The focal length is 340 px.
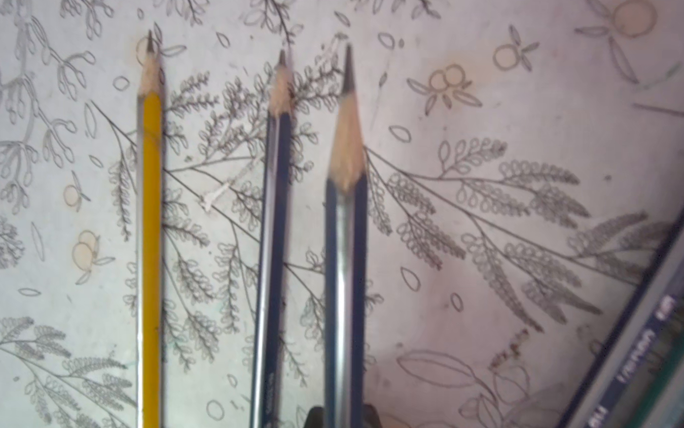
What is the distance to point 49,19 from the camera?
125 mm

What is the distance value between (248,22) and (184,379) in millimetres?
108

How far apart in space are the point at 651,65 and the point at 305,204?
0.295ft

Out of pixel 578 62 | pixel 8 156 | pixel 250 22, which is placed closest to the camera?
pixel 578 62

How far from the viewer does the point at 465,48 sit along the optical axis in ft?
0.30

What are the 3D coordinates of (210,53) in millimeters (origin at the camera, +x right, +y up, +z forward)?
(-41, 46, 109)

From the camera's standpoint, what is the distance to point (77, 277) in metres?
0.12

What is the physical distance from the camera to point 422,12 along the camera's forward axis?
0.09m

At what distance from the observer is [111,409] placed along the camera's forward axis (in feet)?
0.39

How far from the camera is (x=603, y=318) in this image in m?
0.08

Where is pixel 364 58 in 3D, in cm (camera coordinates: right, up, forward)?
(0.6, 4.0, 9.8)

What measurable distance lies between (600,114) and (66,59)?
0.547ft

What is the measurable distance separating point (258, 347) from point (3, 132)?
0.415ft

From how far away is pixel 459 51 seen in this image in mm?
92

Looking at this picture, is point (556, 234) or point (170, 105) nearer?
point (556, 234)

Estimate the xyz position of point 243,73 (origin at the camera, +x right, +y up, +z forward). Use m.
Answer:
(-0.030, 0.039, 0.107)

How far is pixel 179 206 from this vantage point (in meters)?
0.11

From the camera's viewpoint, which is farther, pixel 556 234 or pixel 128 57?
pixel 128 57

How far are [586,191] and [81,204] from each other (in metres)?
0.16

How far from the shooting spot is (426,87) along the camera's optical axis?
94 mm

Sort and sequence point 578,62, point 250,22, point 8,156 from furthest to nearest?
point 8,156
point 250,22
point 578,62

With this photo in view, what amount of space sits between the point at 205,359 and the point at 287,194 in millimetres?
58

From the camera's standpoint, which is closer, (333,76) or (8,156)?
(333,76)
